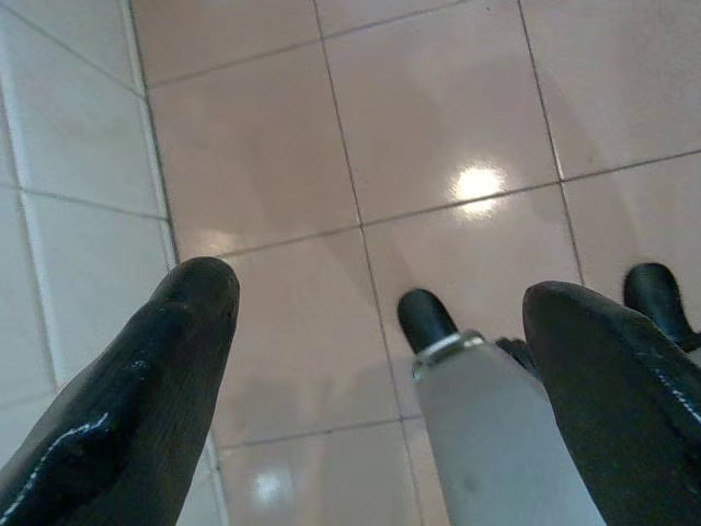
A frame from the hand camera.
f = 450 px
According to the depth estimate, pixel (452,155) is 26 inches from the camera.
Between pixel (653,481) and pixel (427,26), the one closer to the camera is pixel (653,481).
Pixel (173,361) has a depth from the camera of 3 inches.
